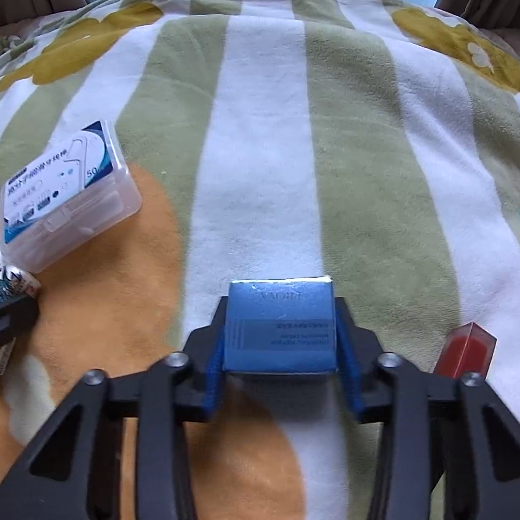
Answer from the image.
How about the small blue box, does it exceed 6 centimeters across? Nope
Which sits further from the lens, the striped floral blanket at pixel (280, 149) or the small blue box? Answer in a sentence. It's the striped floral blanket.
For the log: distance between the small blue box at pixel (280, 325) and the striped floral blanket? (in centimetres) Tell me briefly. Best guess: 10.6 centimeters.
